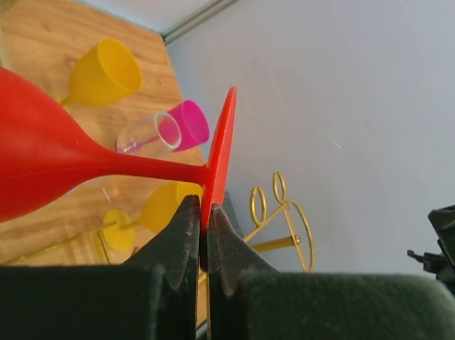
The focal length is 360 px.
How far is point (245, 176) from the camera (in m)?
0.964
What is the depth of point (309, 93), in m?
0.871
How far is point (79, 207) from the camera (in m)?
0.570
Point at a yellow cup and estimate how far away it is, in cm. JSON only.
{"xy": [105, 74], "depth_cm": 47.7}
